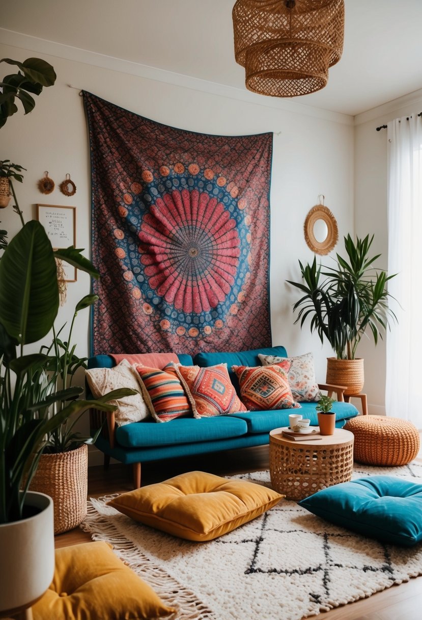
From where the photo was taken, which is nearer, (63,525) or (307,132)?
(63,525)

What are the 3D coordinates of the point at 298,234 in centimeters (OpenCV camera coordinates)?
(85, -73, 513)

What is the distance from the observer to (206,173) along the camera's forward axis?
14.8 feet

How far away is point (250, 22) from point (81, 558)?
257cm

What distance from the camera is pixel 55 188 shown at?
3857 mm

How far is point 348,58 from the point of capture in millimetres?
4164

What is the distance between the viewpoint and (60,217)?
3869 mm

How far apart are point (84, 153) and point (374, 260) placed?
292 cm

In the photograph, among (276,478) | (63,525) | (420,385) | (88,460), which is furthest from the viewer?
(420,385)

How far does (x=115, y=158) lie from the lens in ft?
13.3

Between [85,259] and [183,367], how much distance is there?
7.40 feet

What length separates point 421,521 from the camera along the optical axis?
2.37 metres

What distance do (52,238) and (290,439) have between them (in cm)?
220

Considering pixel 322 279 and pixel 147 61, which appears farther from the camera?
pixel 322 279

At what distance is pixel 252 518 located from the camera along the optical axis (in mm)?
2727

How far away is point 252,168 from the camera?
4773mm

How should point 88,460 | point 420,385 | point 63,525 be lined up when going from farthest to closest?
point 420,385, point 88,460, point 63,525

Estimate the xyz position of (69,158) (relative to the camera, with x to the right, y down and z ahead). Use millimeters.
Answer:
(-1045, -1118, 3912)

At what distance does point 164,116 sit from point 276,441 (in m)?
2.77

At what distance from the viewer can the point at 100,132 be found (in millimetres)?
3986

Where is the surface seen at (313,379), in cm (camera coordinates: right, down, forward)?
(83, 56, 430)

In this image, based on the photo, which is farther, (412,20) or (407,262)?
(407,262)

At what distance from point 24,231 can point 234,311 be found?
3.24m
